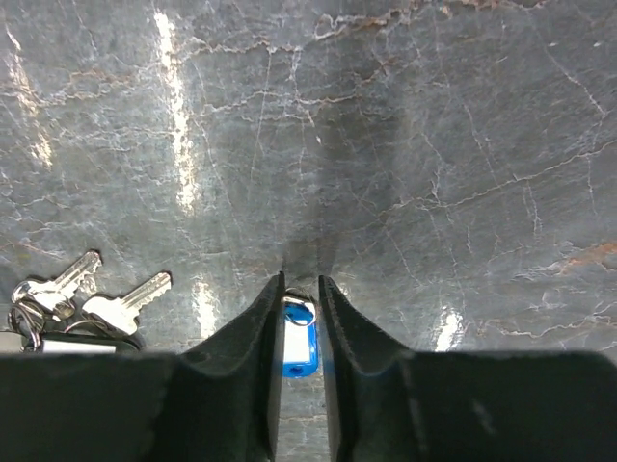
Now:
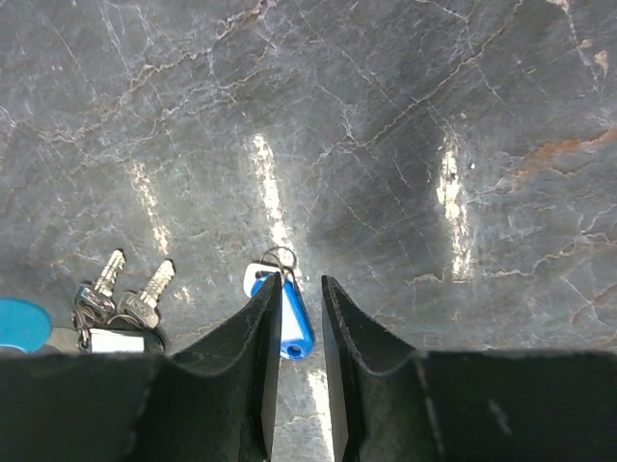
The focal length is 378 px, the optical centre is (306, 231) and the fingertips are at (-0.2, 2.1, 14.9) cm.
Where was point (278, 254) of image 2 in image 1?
[306, 288]
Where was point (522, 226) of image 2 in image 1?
[551, 301]
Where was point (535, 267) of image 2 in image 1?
[544, 332]
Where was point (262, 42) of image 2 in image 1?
[374, 63]
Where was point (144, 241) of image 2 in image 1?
[135, 247]
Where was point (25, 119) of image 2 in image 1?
out of view
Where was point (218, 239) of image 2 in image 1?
[239, 262]
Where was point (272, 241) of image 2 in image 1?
[305, 275]
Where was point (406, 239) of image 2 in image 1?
[446, 295]
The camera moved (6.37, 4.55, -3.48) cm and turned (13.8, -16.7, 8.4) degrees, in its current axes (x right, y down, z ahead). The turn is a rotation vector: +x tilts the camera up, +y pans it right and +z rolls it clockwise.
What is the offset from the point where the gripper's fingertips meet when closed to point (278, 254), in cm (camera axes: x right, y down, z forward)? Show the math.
Match in image 1: (306, 288)
Lens distortion: small
With the camera's turn undone = (306, 288) rotated by (-13.8, 16.7, -8.4) degrees = (441, 383)
Disparity in x = 441 - 278 = 163 px
Pixels from centre = 441 - 306 = 135 px
Depth = (focal length · move right - pixels from centre · move ahead) / disparity = (378 · 6.37 - 135 · (-3.48)) / 163 = (2407.86 - (-469.8)) / 163 = 2877.66 / 163 = 17.7 cm
Right of the camera = (x - centre x) · depth / focal length = (278 - 306) · 17.7 / 378 = -1.3 cm
Down from the camera = (y - centre y) · depth / focal length = (254 - 231) · 17.7 / 378 = 1.1 cm
From the fingertips = (right, down, depth) - fingertips = (-1.3, 1.1, 17.7) - (-0.2, 2.1, 14.9) = (-1.1, -1.0, 2.8) cm
Is that point where the fingertips would close? no
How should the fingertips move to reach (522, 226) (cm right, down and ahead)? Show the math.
Match in image 1: (551, 301)
Lens distortion: small
With the camera's turn undone = (551, 301) rotated by (-13.8, 16.7, -8.4) degrees = (804, 378)
Disparity in x = 804 - 522 = 282 px
Pixels from centre = 804 - 306 = 498 px
Depth = (focal length · move right - pixels from centre · move ahead) / disparity = (378 · 6.37 - 498 · (-3.48)) / 282 = (2407.86 - (-1733.04)) / 282 = 4140.9 / 282 = 14.7 cm
Right of the camera = (x - centre x) · depth / focal length = (522 - 306) · 14.7 / 378 = 8.4 cm
Down from the camera = (y - centre y) · depth / focal length = (226 - 231) · 14.7 / 378 = -0.2 cm
From the fingertips = (right, down, depth) - fingertips = (8.4, -0.2, 14.7) - (-0.2, 2.1, 14.9) = (8.6, -2.3, -0.2) cm
Is that point where the fingertips would close? no
